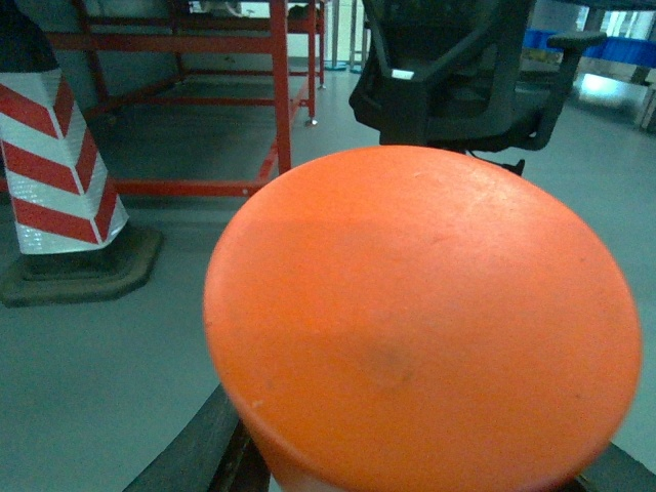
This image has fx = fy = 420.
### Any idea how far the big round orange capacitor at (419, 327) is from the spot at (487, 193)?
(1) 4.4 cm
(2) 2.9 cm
2

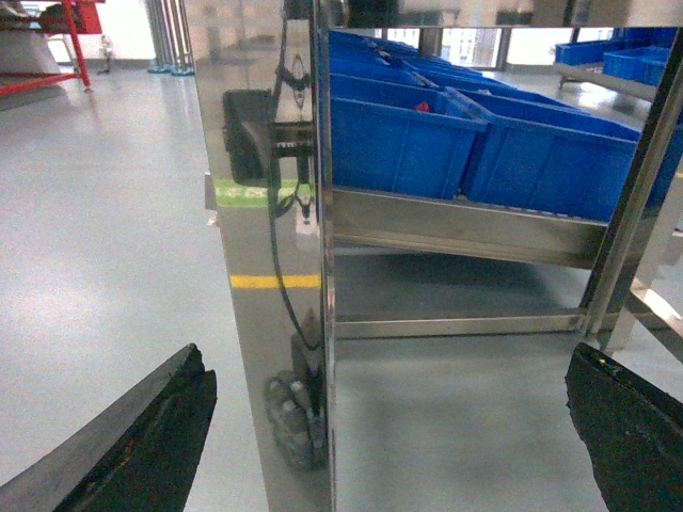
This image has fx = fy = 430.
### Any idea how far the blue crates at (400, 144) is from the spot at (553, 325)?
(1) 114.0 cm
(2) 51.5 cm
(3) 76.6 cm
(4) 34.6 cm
2

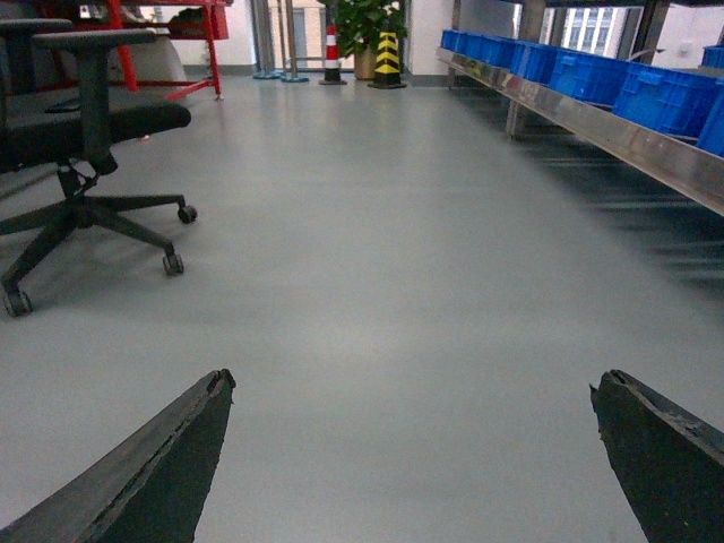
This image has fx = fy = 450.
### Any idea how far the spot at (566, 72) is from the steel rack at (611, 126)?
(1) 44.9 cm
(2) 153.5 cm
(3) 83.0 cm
1

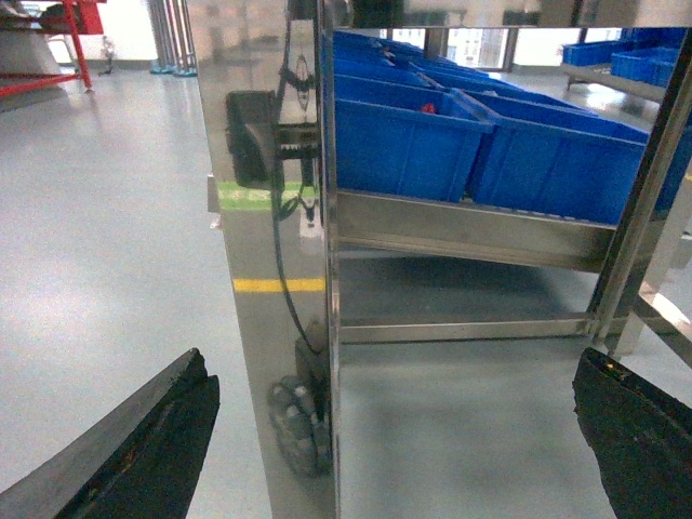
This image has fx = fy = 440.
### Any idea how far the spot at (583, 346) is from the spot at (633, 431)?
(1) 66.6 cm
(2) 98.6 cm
2

